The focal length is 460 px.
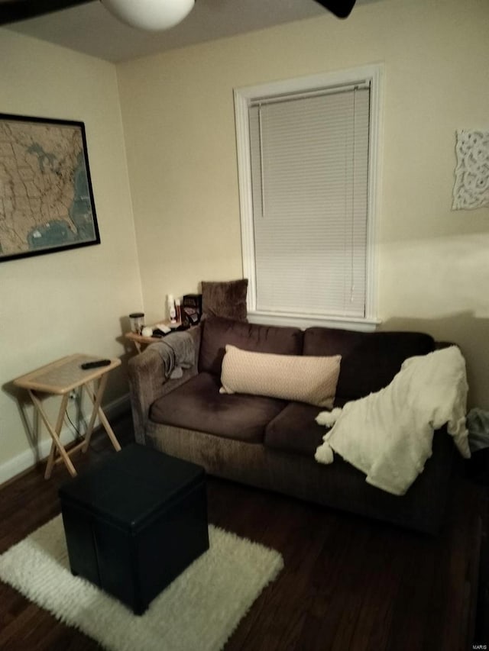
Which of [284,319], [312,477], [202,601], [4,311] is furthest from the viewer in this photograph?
[284,319]

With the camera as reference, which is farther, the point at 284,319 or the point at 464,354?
the point at 284,319

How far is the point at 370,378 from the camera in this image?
8.54 ft

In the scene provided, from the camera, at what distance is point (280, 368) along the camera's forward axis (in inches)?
106

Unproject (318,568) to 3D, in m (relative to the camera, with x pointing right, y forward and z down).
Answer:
(0.32, 2.00, 1.05)

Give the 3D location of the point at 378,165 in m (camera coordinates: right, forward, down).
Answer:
(0.77, 2.66, -0.92)

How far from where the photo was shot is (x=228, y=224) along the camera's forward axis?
321 centimetres

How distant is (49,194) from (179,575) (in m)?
2.26

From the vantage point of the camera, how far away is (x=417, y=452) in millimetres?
1914

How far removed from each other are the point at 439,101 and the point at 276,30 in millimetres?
1050

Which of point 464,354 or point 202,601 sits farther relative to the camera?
point 464,354

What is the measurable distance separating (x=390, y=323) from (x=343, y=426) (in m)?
0.92

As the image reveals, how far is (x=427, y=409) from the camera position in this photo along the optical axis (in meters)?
1.90

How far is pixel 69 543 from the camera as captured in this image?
77.4 inches

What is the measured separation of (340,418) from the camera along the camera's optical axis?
2268 mm

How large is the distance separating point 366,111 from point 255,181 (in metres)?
0.80

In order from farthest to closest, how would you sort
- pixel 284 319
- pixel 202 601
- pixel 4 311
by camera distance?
pixel 284 319 → pixel 4 311 → pixel 202 601

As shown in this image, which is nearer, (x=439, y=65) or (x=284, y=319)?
(x=439, y=65)

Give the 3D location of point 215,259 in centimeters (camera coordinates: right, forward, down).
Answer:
(-21, 332, -47)

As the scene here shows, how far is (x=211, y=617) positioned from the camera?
178 centimetres

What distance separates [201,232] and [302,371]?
1.33 metres

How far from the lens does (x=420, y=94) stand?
2480 millimetres

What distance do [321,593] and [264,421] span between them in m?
0.85
